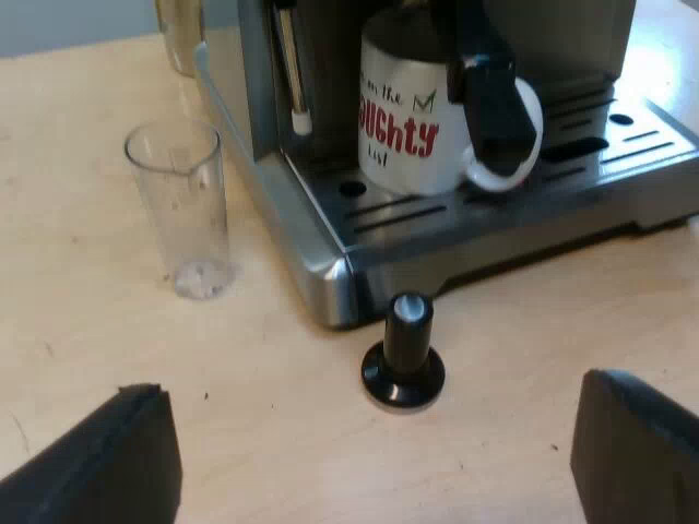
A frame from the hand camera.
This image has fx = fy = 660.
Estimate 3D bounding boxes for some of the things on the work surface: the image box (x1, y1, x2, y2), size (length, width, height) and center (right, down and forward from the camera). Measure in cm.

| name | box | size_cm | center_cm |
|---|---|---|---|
| black coffee tamper | [362, 293, 446, 408] | [4.8, 3.4, 6.9] | [3.1, 5.1, 36.9] |

